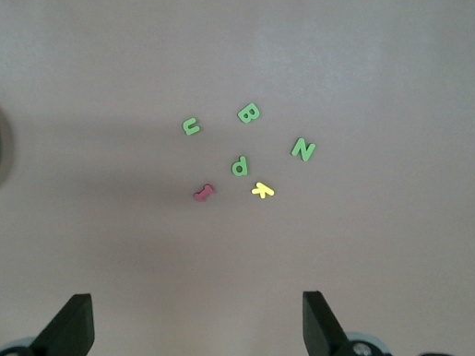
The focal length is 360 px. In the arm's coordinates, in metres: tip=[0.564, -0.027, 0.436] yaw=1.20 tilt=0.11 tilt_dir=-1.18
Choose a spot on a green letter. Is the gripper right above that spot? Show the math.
Green letter: pixel (301, 147)
Going straight down, the gripper lands at: (233, 153)
Error right in the image ≈ 0.107 m
Error up in the image ≈ 0.012 m
Image right, in the arm's axes = (cos(yaw), sin(yaw)) = (cos(1.20), sin(1.20)) = (0.362, 0.932)
Image up, in the arm's axes = (-sin(yaw), cos(yaw)) = (-0.932, 0.362)
Move = error right × image right + error up × image up = 0.107 × (0.362, 0.932) + 0.012 × (-0.932, 0.362) = (0.028, 0.104) m
Goal = tip + move = (0.564, -0.027) + (0.028, 0.104) = (0.592, 0.077) m
Length of the move = √(0.028² + 0.104²) = 0.108 m
Lined up (within 0.02 m)? 0.108 ≥ 0.02, so no
